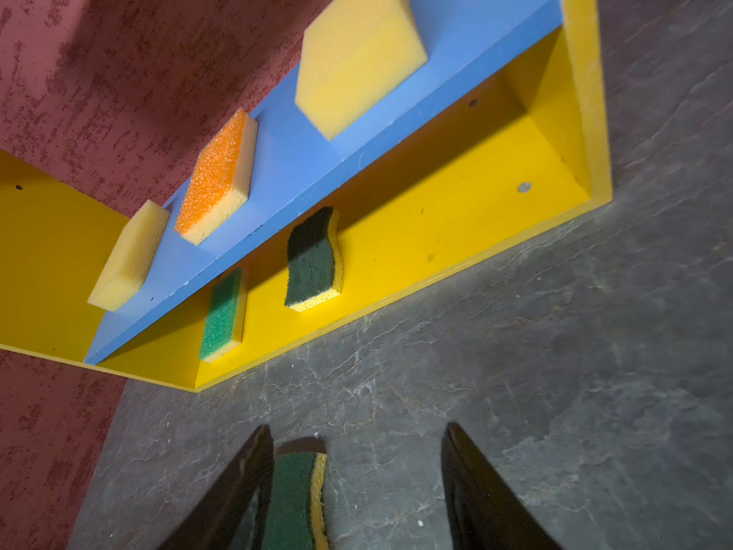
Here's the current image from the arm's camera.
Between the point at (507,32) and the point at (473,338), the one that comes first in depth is the point at (507,32).
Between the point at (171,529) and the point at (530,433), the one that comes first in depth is the point at (530,433).
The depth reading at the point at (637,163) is 0.221 m.
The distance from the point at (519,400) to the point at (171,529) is 0.402 m.
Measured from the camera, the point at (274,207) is 0.199 m away.
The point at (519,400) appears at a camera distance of 0.204 m.
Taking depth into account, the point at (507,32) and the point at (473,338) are 0.176 m apart.
